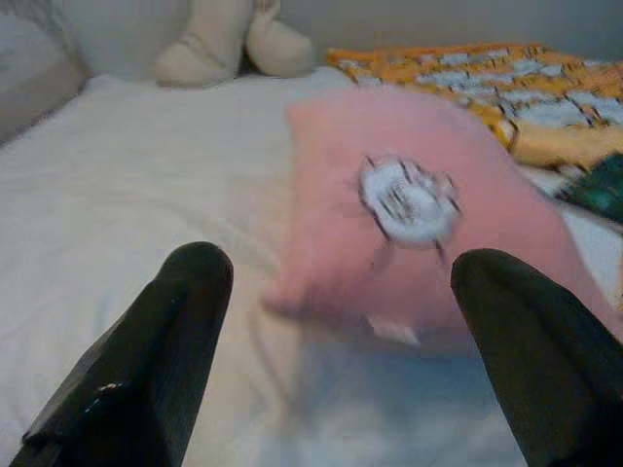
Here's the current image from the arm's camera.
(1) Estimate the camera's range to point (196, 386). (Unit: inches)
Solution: 3 in
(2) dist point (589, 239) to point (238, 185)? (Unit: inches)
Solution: 18 in
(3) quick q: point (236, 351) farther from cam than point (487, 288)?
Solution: Yep
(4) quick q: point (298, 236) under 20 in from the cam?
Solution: Yep
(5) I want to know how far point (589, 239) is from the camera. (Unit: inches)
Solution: 18 in
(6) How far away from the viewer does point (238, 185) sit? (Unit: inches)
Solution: 23 in
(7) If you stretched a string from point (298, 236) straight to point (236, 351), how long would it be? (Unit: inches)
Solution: 5 in
